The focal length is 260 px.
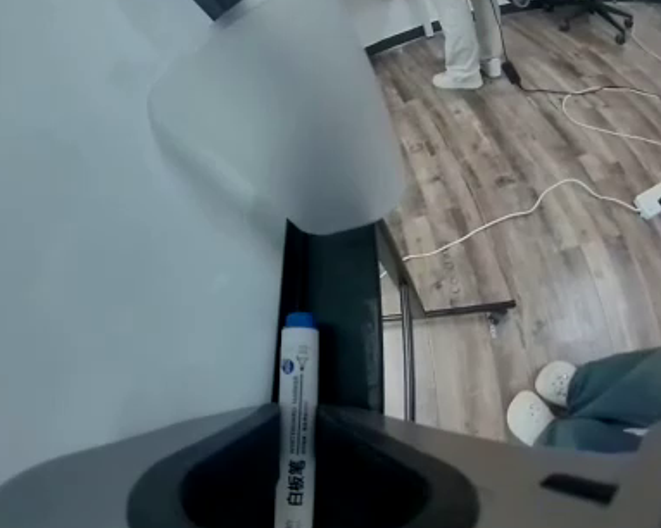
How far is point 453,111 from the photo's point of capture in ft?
4.136

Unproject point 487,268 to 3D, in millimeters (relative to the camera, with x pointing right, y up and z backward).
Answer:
(589, -11, -921)

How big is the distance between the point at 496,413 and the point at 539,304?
1.292ft

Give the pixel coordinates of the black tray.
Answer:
(344, 335)

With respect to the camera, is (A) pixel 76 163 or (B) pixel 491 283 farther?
(B) pixel 491 283

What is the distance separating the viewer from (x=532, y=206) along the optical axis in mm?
919

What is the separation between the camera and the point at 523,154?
100.4cm

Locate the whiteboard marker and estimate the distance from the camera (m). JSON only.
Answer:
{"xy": [294, 446], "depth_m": 0.092}

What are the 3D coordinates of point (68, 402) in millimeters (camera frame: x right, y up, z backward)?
(-61, -33, -38)

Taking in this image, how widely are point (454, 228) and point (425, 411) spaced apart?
2.325ft

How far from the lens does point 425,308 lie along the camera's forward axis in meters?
0.970

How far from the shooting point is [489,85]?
1.216m

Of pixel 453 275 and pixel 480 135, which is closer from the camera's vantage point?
pixel 453 275

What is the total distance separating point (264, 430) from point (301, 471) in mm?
28

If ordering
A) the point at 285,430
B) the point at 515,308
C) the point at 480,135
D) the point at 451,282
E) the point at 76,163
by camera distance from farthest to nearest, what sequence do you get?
the point at 480,135 > the point at 451,282 > the point at 515,308 > the point at 285,430 > the point at 76,163

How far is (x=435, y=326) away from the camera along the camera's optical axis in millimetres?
927

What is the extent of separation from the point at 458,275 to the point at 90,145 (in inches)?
42.05

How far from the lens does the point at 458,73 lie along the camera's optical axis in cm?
120.6

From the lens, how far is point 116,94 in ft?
0.206
